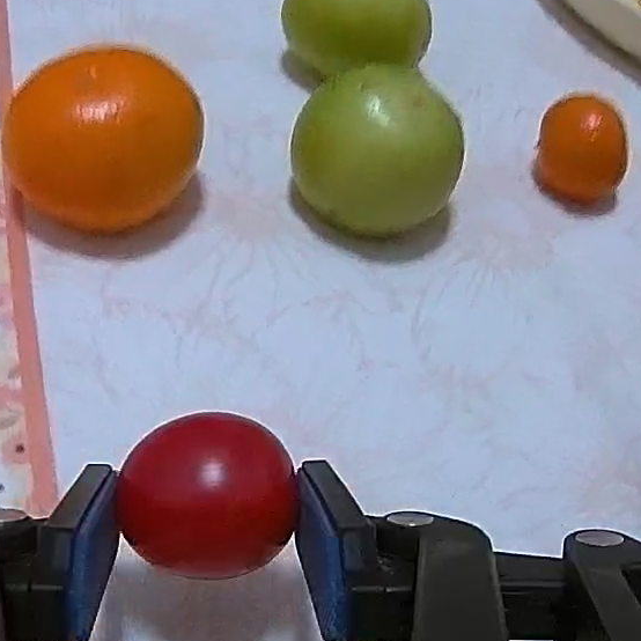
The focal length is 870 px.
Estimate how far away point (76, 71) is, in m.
0.238
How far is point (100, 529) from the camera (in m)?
0.127
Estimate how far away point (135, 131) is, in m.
0.234
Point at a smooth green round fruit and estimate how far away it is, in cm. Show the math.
Pixel: (380, 148)
Opposite edges: (290, 151), (464, 151)
Span in pixels = 464 - 290 = 174 px
True span: about 5.2 cm
Distance from the camera = focal length * true span / span in pixels = 870 * 5.2 / 174 = 26.0 cm
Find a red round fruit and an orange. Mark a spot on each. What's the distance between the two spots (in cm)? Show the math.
Red round fruit: pixel (206, 498), depth: about 14.0 cm
Orange: pixel (103, 132), depth: about 23.1 cm
Difference across the image: about 8.2 cm
Depth difference = 23.1 - 14.0 = 9.1 cm
Total distance = sqrt(difference across the image^2 + depth difference^2) = sqrt(8.2^2 + 9.1^2) = 12.2 cm
